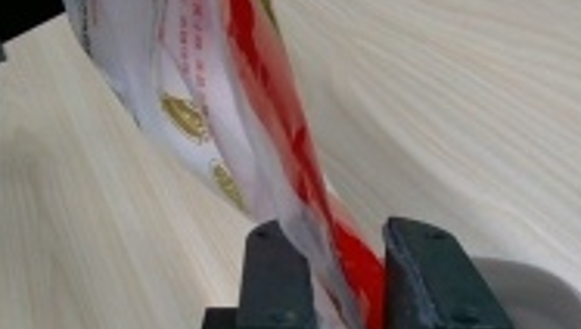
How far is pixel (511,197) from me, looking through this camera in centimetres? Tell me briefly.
I'd estimate 30.8 centimetres.
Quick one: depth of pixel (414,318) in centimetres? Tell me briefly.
Pixel (414,318) sits about 8.3 centimetres away.
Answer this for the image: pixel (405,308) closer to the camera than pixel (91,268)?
Yep.
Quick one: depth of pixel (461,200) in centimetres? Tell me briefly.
Somewhere near 31.6 centimetres.
